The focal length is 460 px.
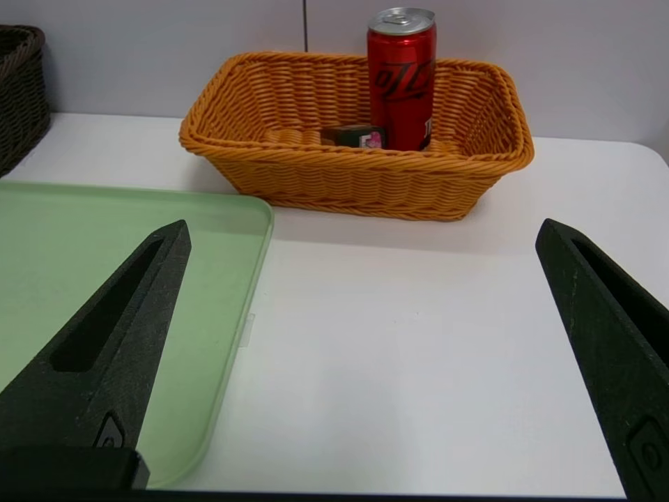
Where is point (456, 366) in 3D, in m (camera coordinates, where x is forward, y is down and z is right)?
(0.318, 0.081, 0.085)

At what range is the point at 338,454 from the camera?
0.892ft

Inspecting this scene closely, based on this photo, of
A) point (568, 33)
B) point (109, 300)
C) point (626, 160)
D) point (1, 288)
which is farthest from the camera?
point (626, 160)

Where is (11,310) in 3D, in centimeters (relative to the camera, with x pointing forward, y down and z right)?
(34.8, 4.7, -25.5)

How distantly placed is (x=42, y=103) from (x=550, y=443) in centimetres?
61.4

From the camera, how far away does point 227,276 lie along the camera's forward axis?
377 millimetres

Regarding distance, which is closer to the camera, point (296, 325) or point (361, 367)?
point (361, 367)

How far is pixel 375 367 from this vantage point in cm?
31.6

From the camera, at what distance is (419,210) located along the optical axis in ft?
1.374

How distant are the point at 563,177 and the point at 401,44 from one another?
247mm

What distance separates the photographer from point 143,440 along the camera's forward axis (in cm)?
27.5

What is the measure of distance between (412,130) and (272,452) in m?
0.286

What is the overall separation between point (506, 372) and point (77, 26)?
1.849ft

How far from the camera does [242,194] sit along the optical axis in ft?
1.445

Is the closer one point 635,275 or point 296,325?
point 296,325

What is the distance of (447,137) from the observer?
20.03 inches

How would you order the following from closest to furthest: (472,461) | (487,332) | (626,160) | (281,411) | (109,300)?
(109,300) → (472,461) → (281,411) → (487,332) → (626,160)

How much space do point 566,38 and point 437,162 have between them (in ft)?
0.798

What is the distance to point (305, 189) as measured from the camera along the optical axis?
41.2 cm

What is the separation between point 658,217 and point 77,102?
0.677 metres

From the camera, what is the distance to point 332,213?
0.440m

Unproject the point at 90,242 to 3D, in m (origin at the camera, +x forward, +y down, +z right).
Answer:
(0.404, -0.007, -0.221)
